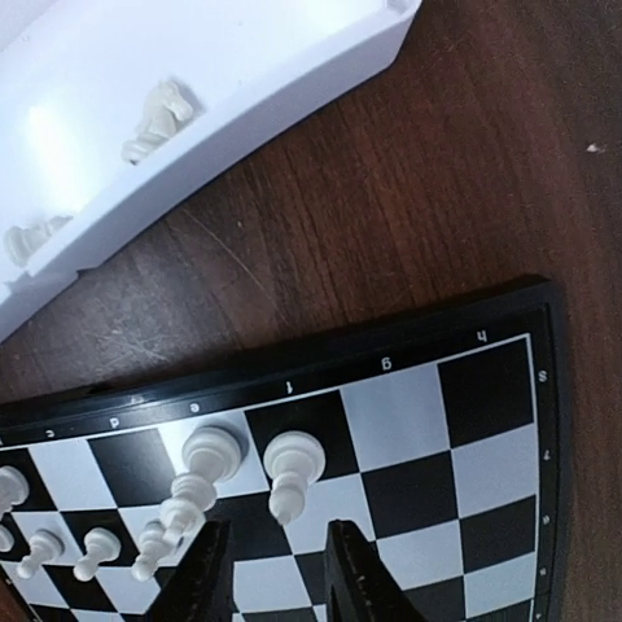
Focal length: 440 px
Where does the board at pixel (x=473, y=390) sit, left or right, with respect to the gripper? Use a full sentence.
To reach the board at pixel (x=473, y=390), the hand has to go right.
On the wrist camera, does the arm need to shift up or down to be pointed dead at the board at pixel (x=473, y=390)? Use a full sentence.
In the wrist camera image, pointing straight at the board at pixel (x=473, y=390) requires the gripper to move up.
